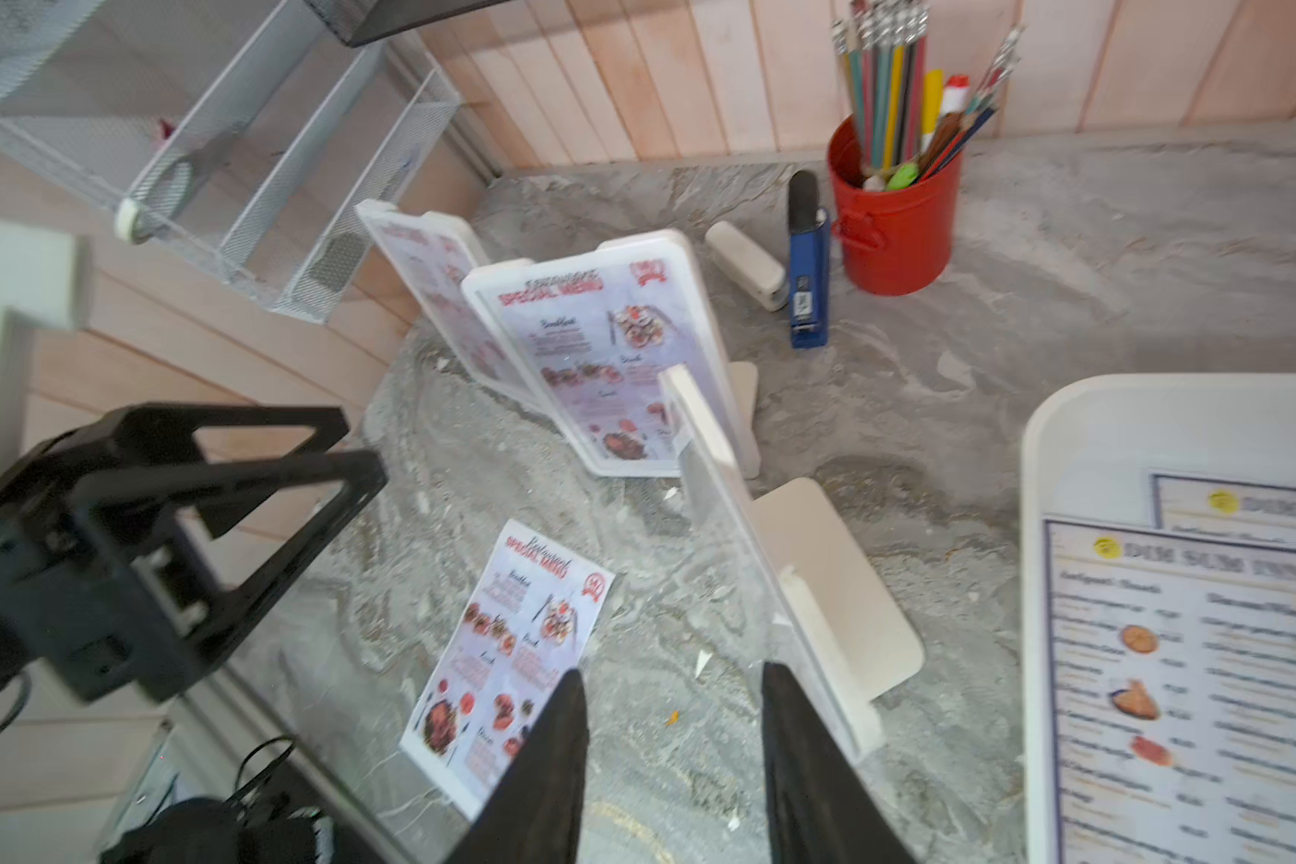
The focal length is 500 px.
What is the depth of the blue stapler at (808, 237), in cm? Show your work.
Real size ≈ 15.4 cm
Edge pixels: (808, 171), (808, 347)
Size in pixels = 347 − 171 = 176 px
Distance = focal length × real size / size in pixels = 500 × 15.4 / 176 = 43.8 cm
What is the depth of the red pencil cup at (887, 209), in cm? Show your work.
Real size ≈ 9.6 cm
Edge pixels: (835, 203), (955, 218)
Size in pixels = √((955 − 835)² + (218 − 203)²) = 121 px
Distance = focal length × real size / size in pixels = 500 × 9.6 / 121 = 39.7 cm
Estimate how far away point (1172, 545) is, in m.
0.309
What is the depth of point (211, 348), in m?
0.561
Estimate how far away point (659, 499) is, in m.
0.461
